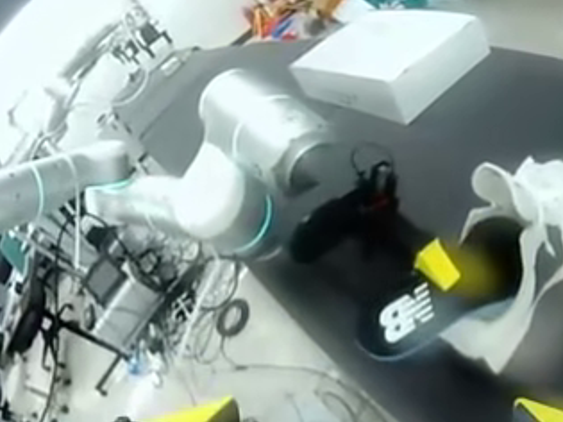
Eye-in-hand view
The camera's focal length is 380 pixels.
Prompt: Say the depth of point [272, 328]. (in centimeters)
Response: 157.8 cm.

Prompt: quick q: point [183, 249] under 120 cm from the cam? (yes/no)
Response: No.

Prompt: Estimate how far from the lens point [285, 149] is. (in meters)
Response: 0.378 m.

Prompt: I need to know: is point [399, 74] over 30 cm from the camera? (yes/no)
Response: Yes.

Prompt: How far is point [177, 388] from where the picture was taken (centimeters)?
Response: 170.7 cm.

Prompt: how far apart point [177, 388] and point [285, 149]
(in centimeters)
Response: 170.8 cm.

